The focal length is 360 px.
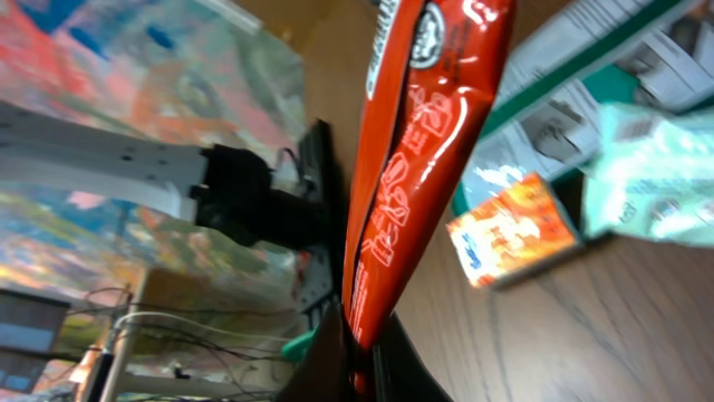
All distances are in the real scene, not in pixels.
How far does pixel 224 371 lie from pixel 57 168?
1.515 metres

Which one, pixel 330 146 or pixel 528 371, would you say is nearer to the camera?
pixel 528 371

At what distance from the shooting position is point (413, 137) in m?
0.061

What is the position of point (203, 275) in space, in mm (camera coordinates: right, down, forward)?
(-626, 316, 1506)

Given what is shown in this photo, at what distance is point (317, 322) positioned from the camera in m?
0.379

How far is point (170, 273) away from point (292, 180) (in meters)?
1.213

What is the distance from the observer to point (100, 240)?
1.325m

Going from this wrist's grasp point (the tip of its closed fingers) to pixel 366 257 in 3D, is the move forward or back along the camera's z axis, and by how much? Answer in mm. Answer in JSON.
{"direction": "back", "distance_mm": 22}

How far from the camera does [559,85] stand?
25.5 centimetres

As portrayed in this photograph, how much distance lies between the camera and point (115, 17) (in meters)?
0.771

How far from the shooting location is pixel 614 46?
0.769 ft

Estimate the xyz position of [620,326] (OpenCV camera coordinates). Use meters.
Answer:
(0.144, 0.068, 0.193)

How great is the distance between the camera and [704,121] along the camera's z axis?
168mm

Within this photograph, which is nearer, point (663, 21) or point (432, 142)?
point (432, 142)

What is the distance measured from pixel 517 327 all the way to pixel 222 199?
279 millimetres

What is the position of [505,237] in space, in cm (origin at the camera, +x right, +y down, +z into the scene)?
(9.7, 2.4, 23.0)

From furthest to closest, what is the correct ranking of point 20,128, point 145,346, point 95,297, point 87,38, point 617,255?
point 95,297
point 145,346
point 87,38
point 20,128
point 617,255

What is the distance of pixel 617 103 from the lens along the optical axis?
0.220 metres

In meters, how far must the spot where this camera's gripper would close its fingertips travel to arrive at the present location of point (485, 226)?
0.174

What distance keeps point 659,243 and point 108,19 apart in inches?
39.14

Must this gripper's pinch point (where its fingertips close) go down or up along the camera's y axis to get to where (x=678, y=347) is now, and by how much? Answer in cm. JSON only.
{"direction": "down", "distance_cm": 3.6}

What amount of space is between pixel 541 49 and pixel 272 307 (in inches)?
62.63

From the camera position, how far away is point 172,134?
101.8cm

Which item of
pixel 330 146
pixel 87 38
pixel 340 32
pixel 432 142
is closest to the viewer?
pixel 432 142

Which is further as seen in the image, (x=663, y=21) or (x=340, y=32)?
(x=340, y=32)

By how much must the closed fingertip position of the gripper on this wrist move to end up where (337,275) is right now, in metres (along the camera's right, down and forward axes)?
(-0.017, 0.045, 0.287)

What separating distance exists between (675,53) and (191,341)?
164.0 centimetres
